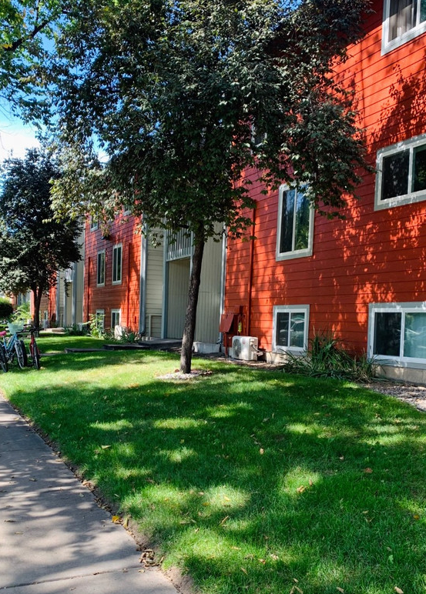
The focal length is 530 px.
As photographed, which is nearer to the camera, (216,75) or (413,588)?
(413,588)

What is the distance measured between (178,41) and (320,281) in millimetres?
5498

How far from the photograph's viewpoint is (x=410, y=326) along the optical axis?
9.06m

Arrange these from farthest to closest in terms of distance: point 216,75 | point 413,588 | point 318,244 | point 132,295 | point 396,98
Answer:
1. point 132,295
2. point 318,244
3. point 396,98
4. point 216,75
5. point 413,588

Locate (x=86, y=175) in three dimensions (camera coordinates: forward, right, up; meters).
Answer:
(9.50, -2.24, 2.17)

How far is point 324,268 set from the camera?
11.2 m

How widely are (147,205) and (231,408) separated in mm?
3981

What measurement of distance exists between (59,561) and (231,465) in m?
1.76

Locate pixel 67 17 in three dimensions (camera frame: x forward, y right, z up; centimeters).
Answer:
(1234, -332, 640)

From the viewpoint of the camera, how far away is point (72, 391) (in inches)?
347

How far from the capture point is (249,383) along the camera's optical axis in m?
8.36

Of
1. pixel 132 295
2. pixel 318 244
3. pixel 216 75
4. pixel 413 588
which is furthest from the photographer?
pixel 132 295

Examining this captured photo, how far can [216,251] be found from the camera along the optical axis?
55.4 feet

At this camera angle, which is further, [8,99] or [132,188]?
[8,99]

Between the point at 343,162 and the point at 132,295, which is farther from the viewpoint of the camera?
the point at 132,295

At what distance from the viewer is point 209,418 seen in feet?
20.8

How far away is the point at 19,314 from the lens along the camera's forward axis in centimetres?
3736

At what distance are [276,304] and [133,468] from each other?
8.29 metres

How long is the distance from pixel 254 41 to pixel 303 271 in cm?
513

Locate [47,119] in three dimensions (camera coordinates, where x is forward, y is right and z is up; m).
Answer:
(12.23, -3.77, 4.04)

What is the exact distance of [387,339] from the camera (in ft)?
31.3

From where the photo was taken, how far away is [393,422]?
5792 mm

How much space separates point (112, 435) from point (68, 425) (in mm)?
933
